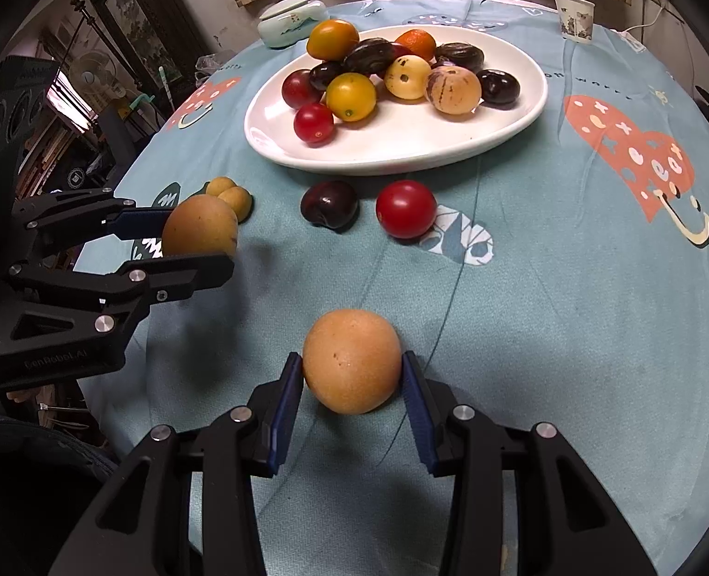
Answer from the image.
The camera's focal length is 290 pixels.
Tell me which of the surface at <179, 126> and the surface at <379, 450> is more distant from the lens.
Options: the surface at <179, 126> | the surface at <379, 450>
the surface at <179, 126>

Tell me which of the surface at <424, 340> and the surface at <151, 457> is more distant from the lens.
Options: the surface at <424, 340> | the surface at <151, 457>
the surface at <424, 340>

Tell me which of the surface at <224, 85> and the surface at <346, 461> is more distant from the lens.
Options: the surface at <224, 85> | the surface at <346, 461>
the surface at <224, 85>

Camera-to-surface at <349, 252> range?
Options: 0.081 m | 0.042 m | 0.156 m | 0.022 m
0.156 m

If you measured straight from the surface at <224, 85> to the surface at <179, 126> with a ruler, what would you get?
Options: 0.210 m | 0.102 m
0.102 m

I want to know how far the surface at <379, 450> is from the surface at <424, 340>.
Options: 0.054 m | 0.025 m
0.054 m

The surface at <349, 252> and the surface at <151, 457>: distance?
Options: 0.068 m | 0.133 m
0.133 m

